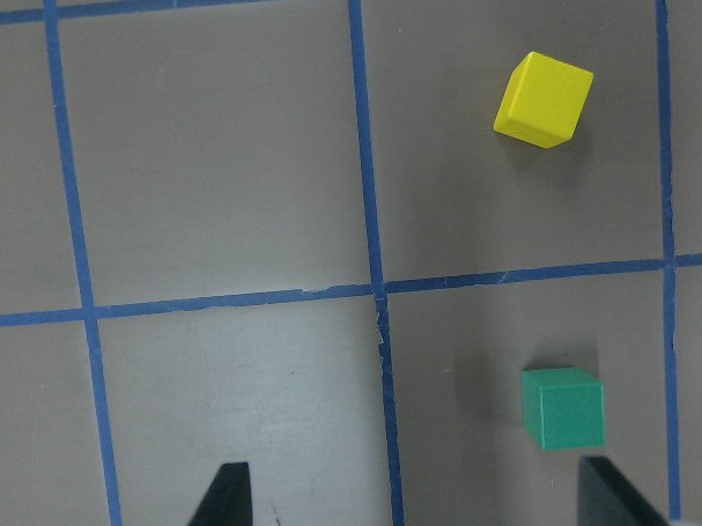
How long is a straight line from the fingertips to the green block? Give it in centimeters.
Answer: I estimate 27.8 centimeters.
